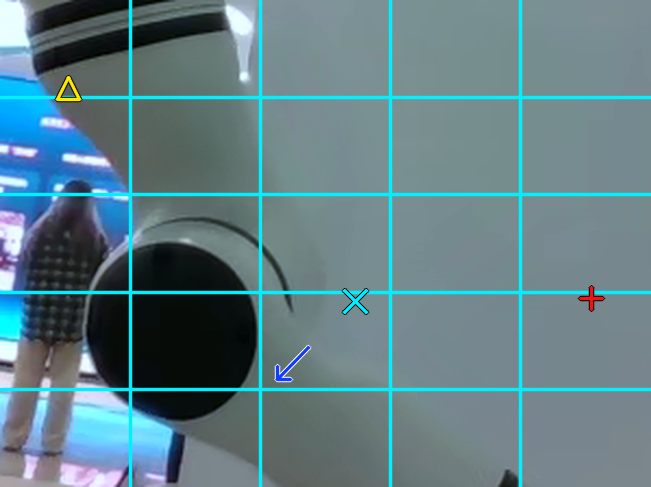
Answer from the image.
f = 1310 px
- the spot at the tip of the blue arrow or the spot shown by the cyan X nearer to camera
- The spot at the tip of the blue arrow.
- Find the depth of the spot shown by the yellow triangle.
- Approximately 45.6 cm.
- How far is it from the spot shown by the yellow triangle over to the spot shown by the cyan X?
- Approximately 35.8 cm.
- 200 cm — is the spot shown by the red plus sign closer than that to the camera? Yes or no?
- yes
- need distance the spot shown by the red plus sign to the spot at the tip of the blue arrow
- About 34.6 cm apart.
